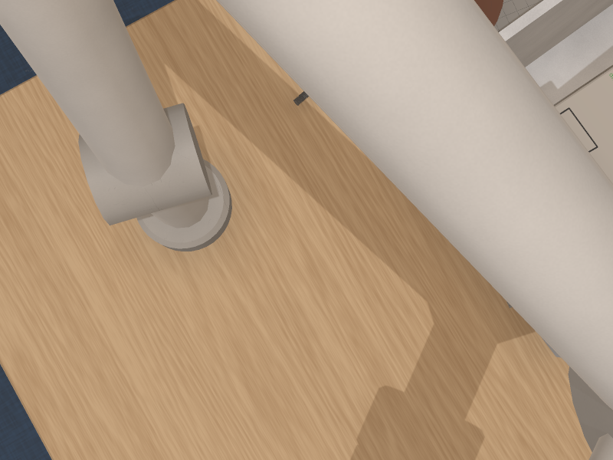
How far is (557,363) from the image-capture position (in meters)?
0.587

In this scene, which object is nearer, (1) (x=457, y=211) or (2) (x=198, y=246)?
(1) (x=457, y=211)

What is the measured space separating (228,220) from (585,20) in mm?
311

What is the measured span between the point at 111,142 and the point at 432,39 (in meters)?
0.227

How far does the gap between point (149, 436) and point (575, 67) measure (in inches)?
17.25

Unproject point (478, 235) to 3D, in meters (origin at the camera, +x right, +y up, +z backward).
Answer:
(0.041, -0.001, -0.181)

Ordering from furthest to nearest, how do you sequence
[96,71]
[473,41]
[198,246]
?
1. [198,246]
2. [96,71]
3. [473,41]

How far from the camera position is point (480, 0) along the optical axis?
60.4 cm

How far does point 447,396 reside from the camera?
58.2 cm

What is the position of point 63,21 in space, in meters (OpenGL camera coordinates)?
(-0.084, 0.072, -0.264)

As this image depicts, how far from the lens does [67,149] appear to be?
23.39 inches

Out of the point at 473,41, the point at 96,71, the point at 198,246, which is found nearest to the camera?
the point at 473,41

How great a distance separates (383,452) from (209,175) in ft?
0.803

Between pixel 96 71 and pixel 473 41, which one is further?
pixel 96 71

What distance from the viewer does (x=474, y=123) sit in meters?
0.162

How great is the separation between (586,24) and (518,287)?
0.488m

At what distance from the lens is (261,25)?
0.153 metres

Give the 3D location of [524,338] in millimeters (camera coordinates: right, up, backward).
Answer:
(168, -83, -588)

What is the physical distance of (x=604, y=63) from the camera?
2.002 ft

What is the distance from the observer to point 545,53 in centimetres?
61.0

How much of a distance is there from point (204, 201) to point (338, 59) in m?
0.391

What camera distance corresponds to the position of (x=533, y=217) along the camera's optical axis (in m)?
0.176
